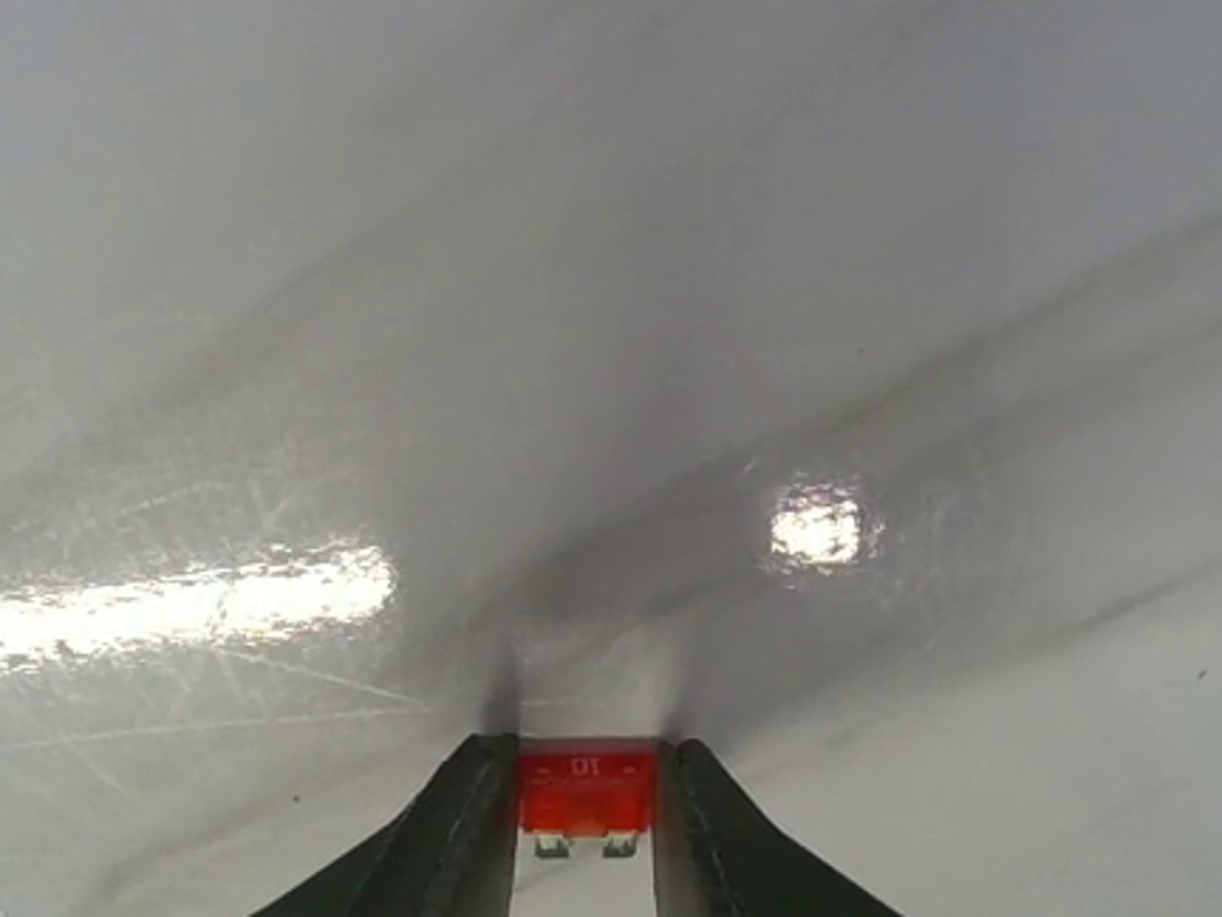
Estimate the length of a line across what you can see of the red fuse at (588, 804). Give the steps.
Actual span: about 1.3 cm
Edge pixels: (588, 742), (588, 841)
Span in pixels = 841 - 742 = 99 px
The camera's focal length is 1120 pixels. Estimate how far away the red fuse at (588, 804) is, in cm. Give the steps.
Depth = focal length * actual span / span in pixels = 1120 * 1.3 / 99 = 14.7 cm
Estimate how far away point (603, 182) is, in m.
0.109
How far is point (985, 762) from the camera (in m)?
0.154
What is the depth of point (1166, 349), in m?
0.120
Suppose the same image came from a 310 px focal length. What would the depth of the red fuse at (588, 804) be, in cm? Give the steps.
Depth = focal length * actual span / span in pixels = 310 * 1.3 / 99 = 4.1 cm
